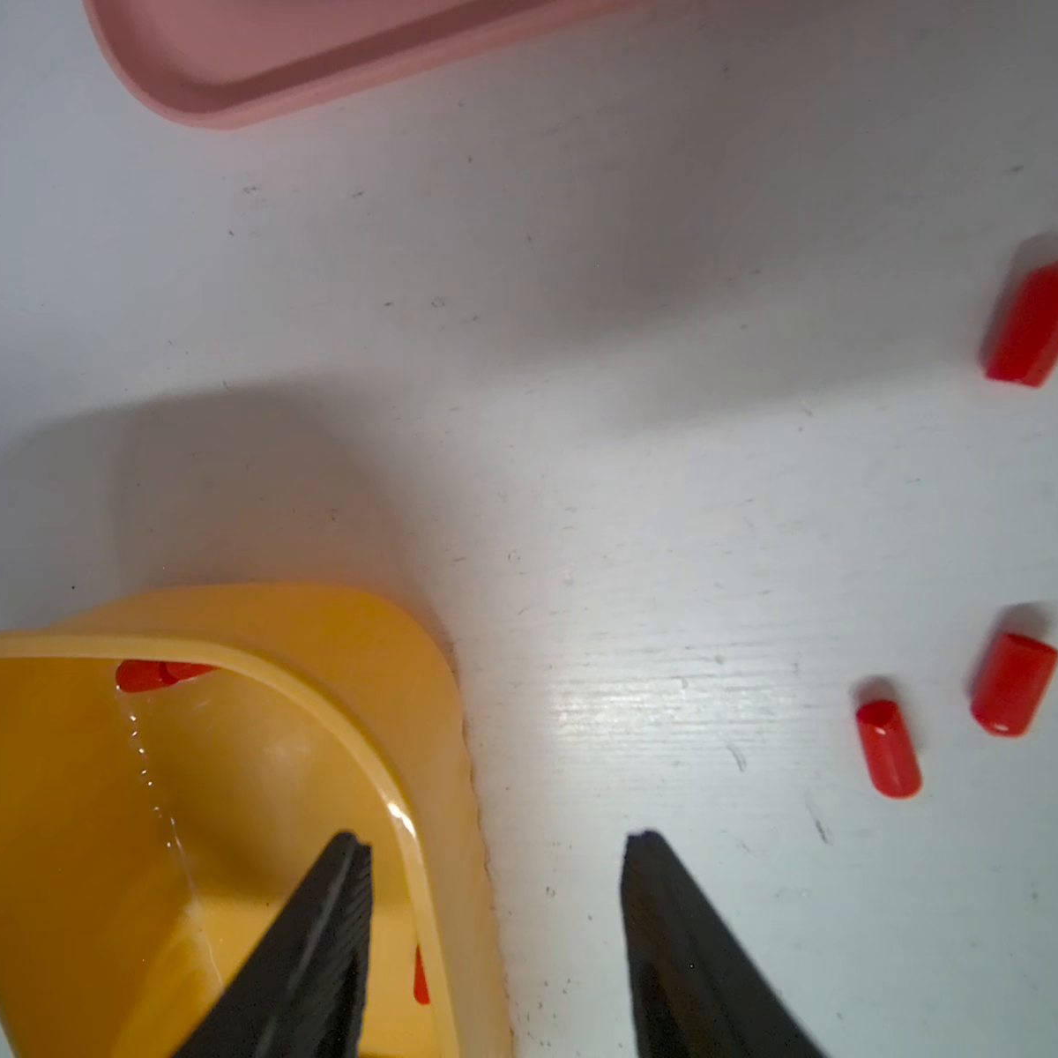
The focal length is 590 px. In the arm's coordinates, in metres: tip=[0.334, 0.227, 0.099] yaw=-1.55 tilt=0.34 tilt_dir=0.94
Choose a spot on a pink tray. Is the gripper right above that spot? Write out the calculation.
Pink tray: at (226, 63)
Where the gripper would land: (568, 629)
Error right in the picture ≈ -0.096 m
Error up in the picture ≈ 0.144 m
Picture right, in the arm's axes = (cos(yaw), sin(yaw)) = (cos(-1.55), sin(-1.55)) = (0.021, -1.000)
Picture up, in the arm's axes = (-sin(yaw), cos(yaw)) = (1.000, 0.021)
Move = error right × picture right + error up × picture up = -0.096 × (0.021, -1.000) + 0.144 × (1.000, 0.021) = (0.142, 0.099) m
Target = tip + move = (0.334, 0.227) + (0.142, 0.099) = (0.476, 0.326) m
Length of the move = √(0.142² + 0.099²) = 0.173 m
Lined up (within 0.02 m)? 0.173 ≥ 0.02, so no
